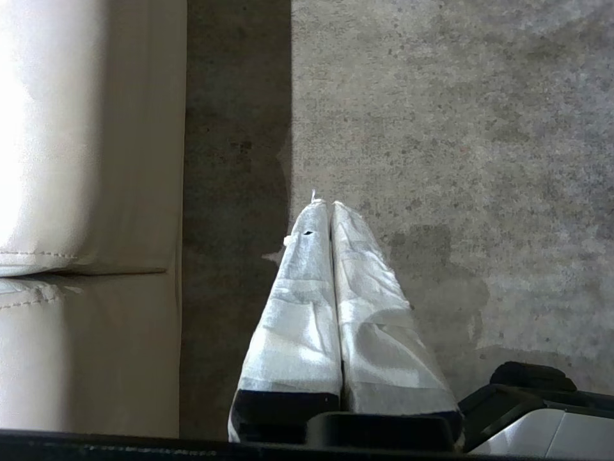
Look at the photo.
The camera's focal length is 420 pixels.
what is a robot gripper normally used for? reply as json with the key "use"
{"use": "grabbing and holding objects"}
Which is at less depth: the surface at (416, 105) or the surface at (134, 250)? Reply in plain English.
Looks like the surface at (134, 250).
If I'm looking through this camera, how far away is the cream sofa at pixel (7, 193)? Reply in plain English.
About 18.9 centimeters.
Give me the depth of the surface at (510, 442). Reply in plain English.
Around 36.2 centimeters.
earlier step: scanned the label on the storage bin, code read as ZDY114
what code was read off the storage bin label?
the code on the storage bin label was ZDY114.
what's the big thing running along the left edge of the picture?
a cream leather-look sofa
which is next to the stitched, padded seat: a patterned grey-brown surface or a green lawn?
the patterned grey-brown surface is next to the padded seat.
